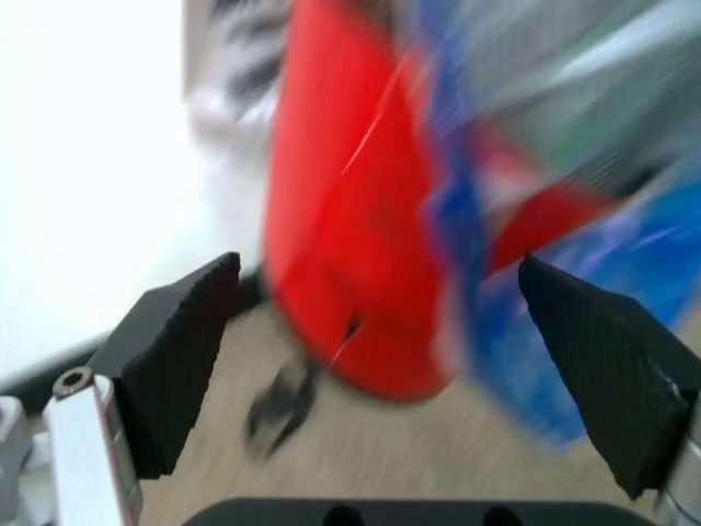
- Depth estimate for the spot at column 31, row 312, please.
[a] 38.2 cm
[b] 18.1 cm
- a
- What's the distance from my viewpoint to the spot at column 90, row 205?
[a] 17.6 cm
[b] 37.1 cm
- b
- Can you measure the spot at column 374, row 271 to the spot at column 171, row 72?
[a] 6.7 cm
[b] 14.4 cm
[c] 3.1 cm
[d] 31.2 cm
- d
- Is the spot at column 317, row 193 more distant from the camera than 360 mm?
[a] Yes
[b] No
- b
